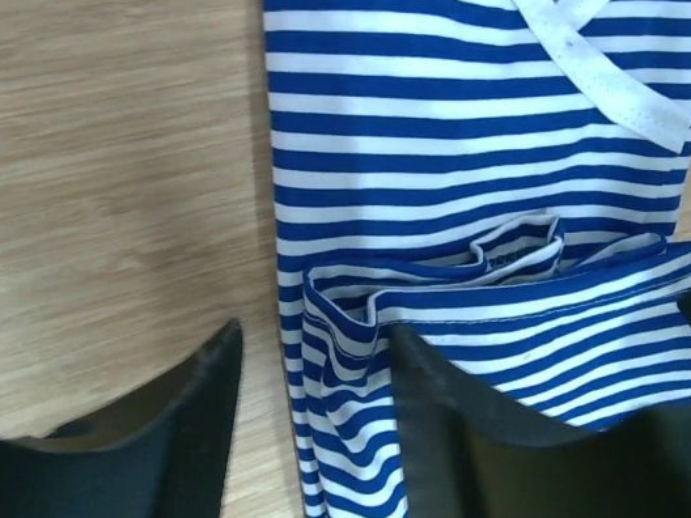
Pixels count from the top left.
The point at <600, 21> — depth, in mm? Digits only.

154

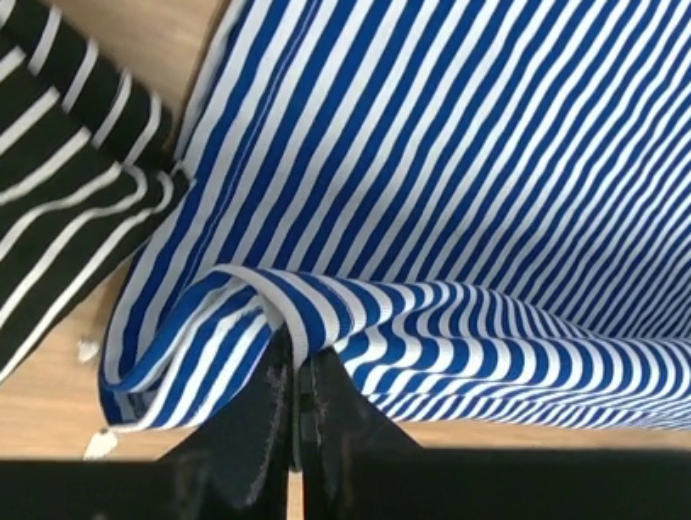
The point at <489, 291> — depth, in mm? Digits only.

252

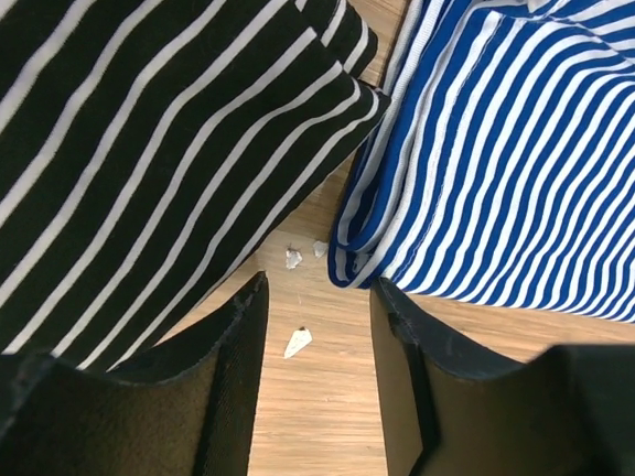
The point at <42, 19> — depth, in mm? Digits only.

82

